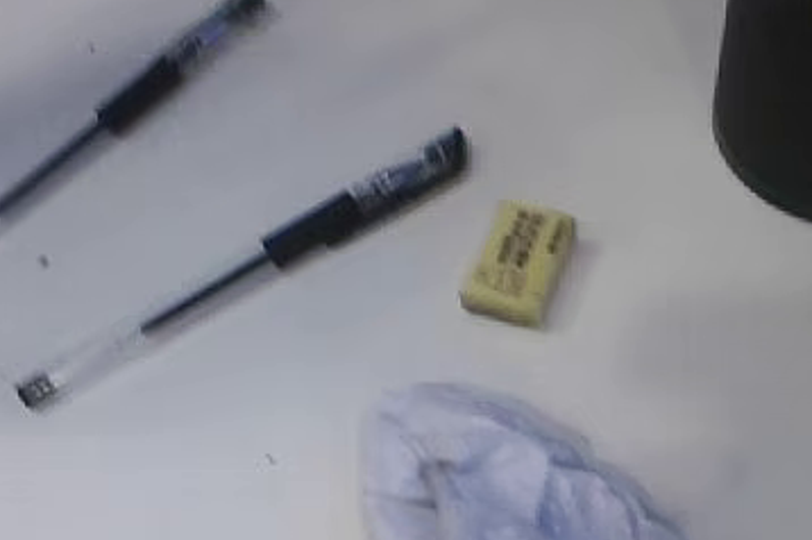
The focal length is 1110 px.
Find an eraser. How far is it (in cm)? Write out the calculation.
Position in the image: (511, 284)
Edges: (496, 319), (541, 207)
Size in pixels = √((541 - 496)² + (319 - 207)²) = 121 px
Actual size ≈ 3.4 cm
Depth = focal length × actual size / size in pixels = 1110 × 3.4 / 121 = 31.2 cm
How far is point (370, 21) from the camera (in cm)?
37.0
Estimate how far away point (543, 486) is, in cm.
24.8
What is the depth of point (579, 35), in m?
0.347
